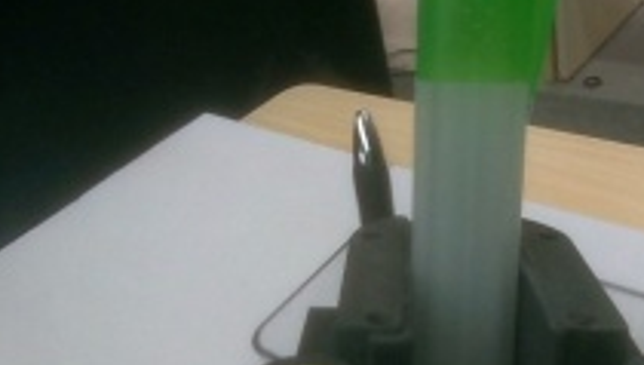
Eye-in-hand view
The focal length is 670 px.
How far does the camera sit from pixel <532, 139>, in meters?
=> roughly 0.445 meters
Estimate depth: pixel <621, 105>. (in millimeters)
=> roughly 1615 millimeters
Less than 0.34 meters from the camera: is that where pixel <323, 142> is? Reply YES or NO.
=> NO
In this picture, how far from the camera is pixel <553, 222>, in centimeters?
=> roughly 34.1 centimeters
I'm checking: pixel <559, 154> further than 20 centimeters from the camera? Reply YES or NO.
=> YES
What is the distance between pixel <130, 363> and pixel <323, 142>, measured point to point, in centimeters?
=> roughly 23.2 centimeters
